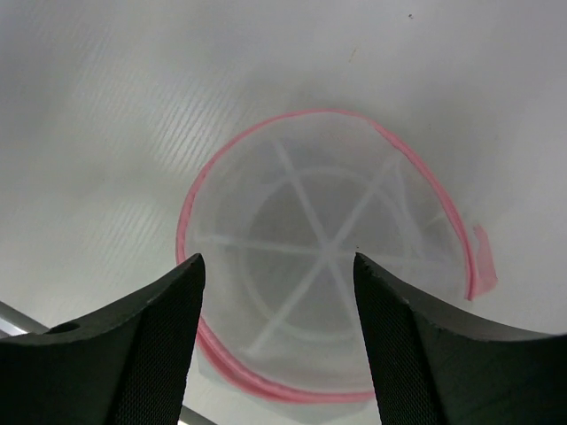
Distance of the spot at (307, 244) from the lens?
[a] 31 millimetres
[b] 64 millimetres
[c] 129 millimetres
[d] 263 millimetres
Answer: d
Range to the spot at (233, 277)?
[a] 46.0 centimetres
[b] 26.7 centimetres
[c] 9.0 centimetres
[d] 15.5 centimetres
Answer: b
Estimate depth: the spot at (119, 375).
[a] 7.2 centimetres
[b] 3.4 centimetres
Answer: a
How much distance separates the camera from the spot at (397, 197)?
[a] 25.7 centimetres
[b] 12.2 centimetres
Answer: a
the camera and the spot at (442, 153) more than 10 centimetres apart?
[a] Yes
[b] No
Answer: a
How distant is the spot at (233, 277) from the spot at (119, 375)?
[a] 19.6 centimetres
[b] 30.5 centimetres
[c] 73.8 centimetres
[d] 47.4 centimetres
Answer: a
